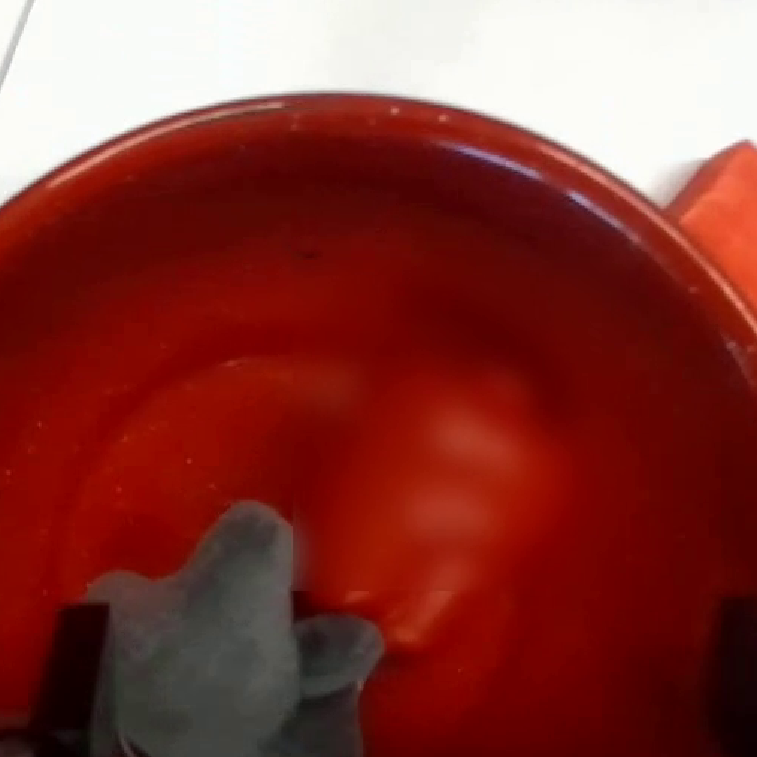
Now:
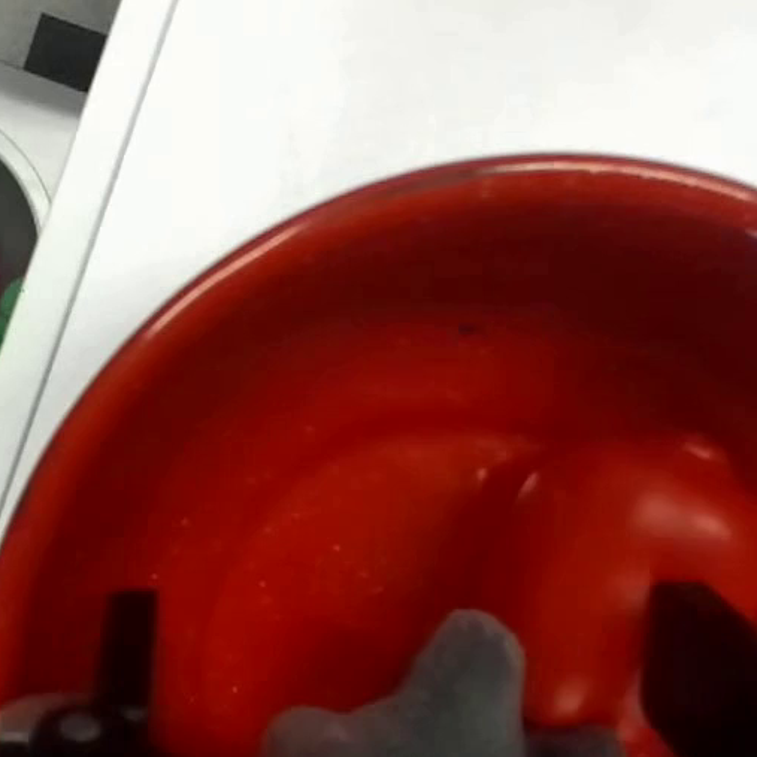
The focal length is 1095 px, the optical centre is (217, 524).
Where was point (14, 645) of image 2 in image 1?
out of view
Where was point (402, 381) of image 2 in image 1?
[237, 309]
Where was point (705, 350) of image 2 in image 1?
[512, 293]
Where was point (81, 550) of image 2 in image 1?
out of view
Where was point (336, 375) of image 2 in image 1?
[172, 300]
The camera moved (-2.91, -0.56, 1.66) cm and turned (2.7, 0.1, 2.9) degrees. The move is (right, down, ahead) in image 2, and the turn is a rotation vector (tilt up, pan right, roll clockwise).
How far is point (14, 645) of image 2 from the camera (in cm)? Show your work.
Match in image 1: out of view, so can't triangulate
Estimated depth ≈ 14.5 cm
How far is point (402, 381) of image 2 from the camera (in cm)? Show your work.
Match in image 1: (237, 309)
Lens distortion: small
With the camera's turn undone = (237, 309) rotated by (-2.7, -0.1, -2.9) degrees = (225, 361)
Disparity in x = 225 − 402 = -177 px
Pixels from centre = 225 − 217 = 8 px
Depth = (focal length × move right − pixels from centre × move ahead) ÷ disparity = (1095 × (-2.91) − 8 × 1.66) ÷ (-177) = (-3186.45 − 13.28) ÷ (-177) = -3199.73 ÷ (-177) = 18.1 cm
